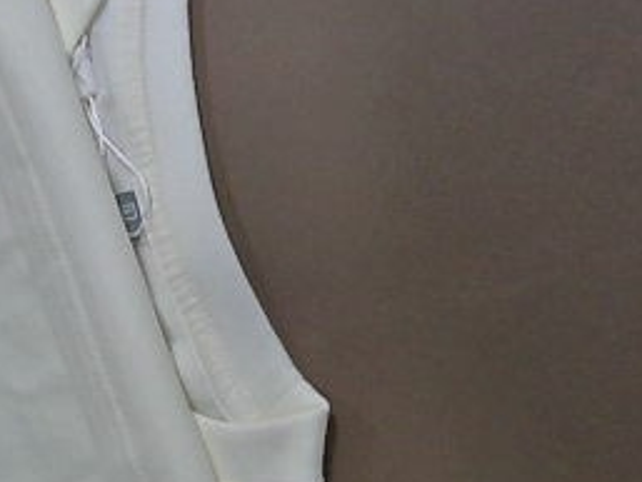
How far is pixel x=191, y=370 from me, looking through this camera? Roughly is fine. 36 cm
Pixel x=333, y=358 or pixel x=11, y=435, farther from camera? pixel x=11, y=435
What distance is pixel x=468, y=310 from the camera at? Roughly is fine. 32 cm
